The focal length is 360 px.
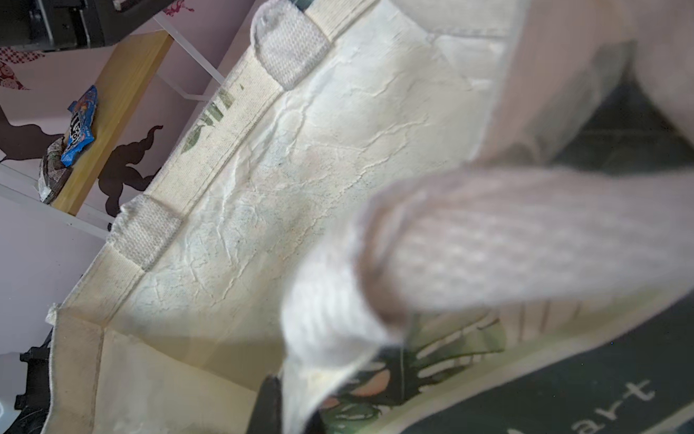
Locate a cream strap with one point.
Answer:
[504,242]

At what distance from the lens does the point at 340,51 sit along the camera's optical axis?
0.177 metres

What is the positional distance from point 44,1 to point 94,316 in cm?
18.8

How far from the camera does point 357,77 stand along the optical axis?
0.187 m

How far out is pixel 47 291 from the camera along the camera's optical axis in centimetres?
60.1

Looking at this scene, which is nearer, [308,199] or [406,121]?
[406,121]

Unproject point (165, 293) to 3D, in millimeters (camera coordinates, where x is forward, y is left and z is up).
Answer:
(239, 131, -52)

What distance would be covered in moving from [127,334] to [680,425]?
28.1 centimetres

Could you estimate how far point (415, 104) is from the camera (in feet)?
0.636

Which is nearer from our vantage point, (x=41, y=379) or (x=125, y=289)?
(x=125, y=289)

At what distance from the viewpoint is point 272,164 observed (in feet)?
0.716

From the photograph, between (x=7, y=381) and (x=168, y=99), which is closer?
(x=7, y=381)

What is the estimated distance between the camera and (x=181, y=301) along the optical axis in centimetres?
24.5

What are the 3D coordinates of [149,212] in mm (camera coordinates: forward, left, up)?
(214, 130, 3)

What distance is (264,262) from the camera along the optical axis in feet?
0.821

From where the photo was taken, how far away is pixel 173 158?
0.205m

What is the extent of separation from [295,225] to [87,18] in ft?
0.565

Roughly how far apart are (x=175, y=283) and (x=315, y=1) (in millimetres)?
193
